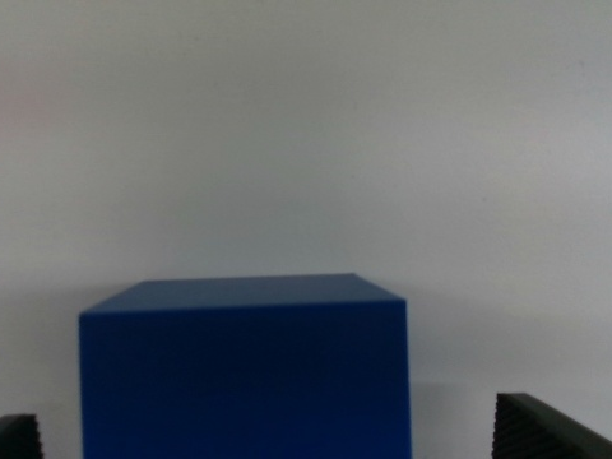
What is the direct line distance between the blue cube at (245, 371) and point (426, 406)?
about 67mm
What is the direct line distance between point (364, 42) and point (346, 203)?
about 40mm
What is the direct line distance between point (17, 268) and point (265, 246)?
about 62mm
